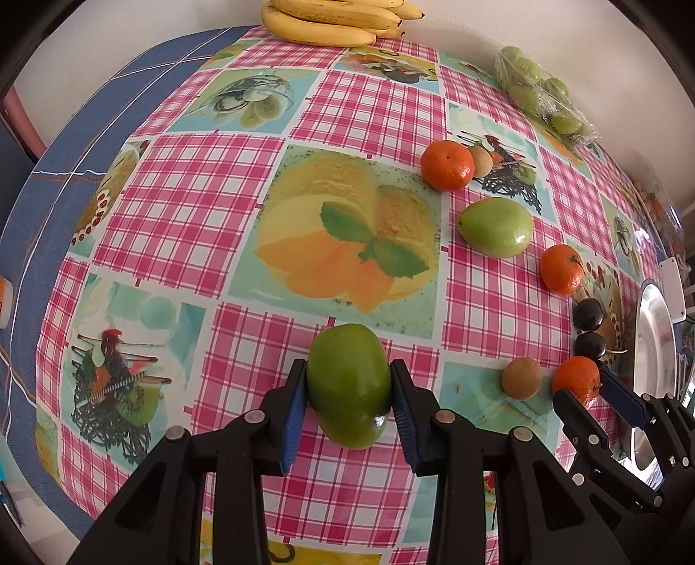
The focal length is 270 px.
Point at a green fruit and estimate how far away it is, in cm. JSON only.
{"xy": [348, 375], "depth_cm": 9.7}
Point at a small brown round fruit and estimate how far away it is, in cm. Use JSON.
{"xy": [522, 379], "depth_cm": 12.0}
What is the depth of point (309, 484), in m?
0.112
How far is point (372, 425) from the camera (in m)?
0.099
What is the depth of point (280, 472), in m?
0.065
